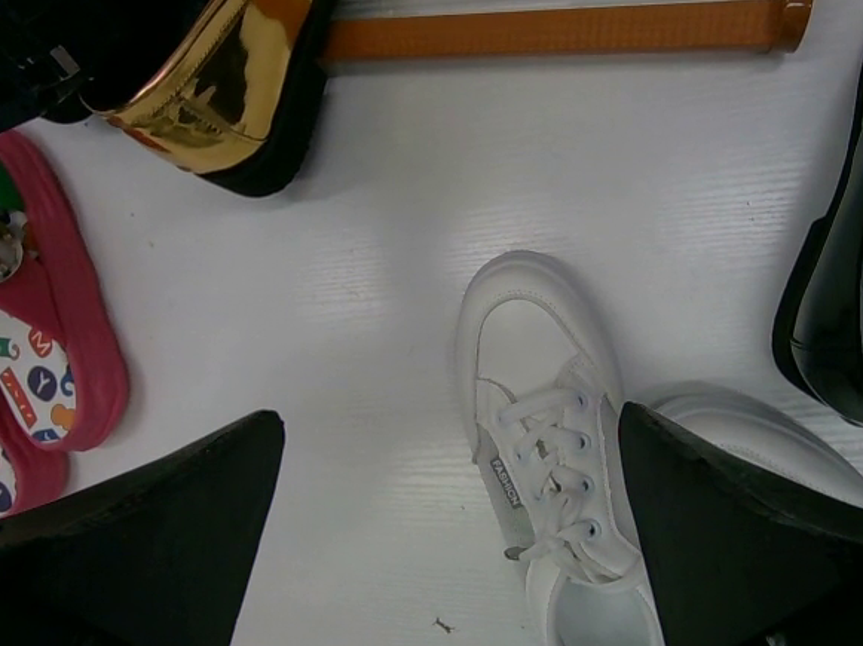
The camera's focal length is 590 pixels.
If the image were wrongly displayed as its mirror image, which way would one look from the white sneaker seen at (536, 370) to find the loafer seen at (857, 327), right or left? Format: JSON
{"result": "left"}

With pixel x growing to the right, is the x of the loafer seen at (857, 327) minus the x of the white sneaker seen at (536, 370) positive or negative? Format: JSON
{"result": "positive"}

